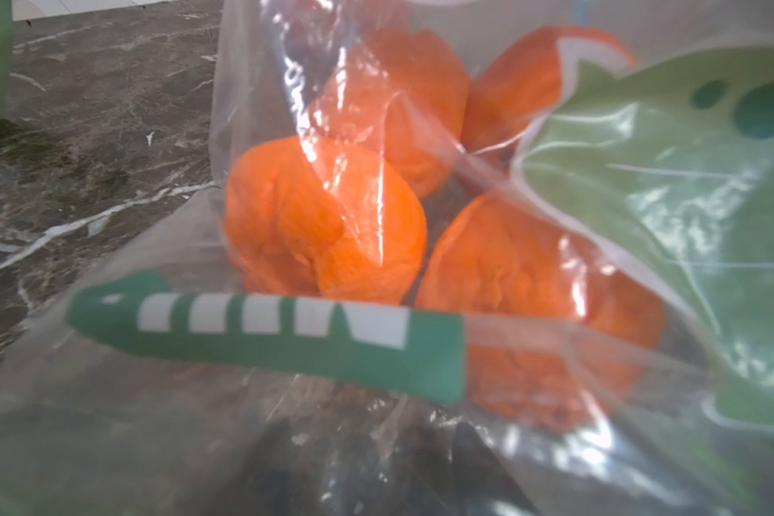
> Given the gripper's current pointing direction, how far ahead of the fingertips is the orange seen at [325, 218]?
About 0.8 cm, forward only.
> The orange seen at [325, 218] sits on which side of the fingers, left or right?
I'd say left.
